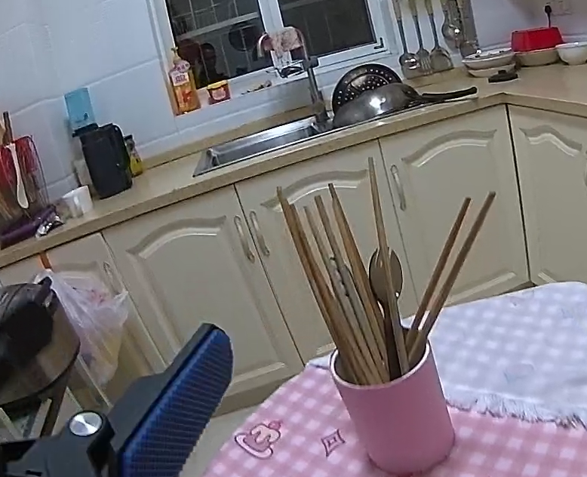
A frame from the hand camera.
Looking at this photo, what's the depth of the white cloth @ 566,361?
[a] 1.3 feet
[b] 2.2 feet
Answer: a
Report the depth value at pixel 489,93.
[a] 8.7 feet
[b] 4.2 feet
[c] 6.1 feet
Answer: b
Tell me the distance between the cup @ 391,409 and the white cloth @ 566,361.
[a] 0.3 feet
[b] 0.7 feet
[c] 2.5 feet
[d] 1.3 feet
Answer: b
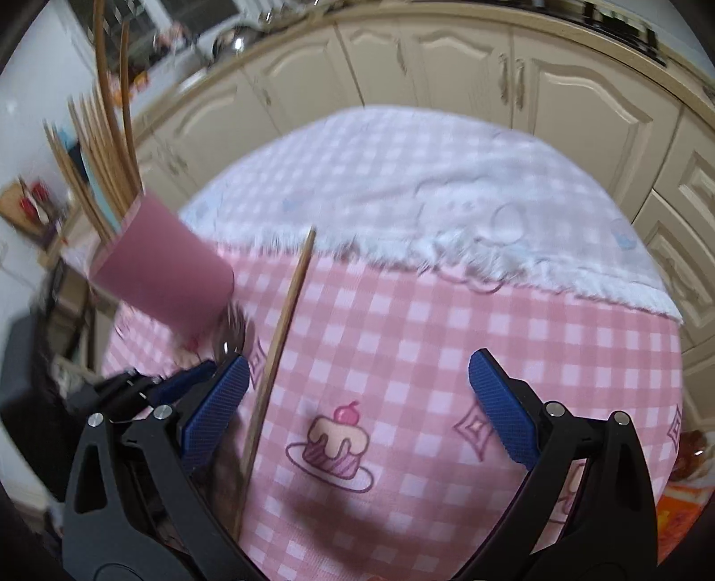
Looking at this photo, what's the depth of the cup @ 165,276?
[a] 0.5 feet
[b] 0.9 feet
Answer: a
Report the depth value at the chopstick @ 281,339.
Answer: 0.6 feet
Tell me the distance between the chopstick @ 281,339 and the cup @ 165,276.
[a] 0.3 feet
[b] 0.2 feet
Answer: a
